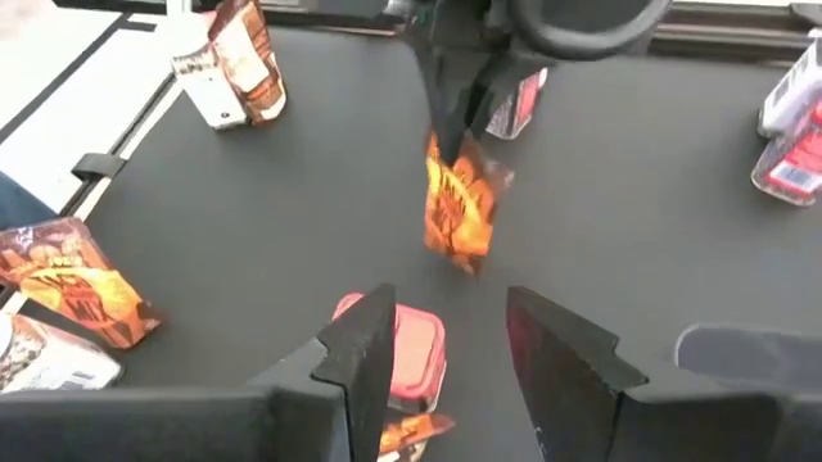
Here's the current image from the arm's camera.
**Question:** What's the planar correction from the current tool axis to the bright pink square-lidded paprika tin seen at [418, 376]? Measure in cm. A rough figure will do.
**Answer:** To line the gripper up with the bright pink square-lidded paprika tin seen at [418, 376] in its own frame, it should move 1 centimetre to the left and 10 centimetres down.

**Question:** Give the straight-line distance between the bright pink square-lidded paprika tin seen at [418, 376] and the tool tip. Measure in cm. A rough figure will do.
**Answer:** Around 13 centimetres to the bright pink square-lidded paprika tin seen at [418, 376].

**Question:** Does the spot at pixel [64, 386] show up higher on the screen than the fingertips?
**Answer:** No.

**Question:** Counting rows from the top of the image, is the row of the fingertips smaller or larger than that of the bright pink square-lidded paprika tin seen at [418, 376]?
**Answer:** The row number is smaller for the fingertips.

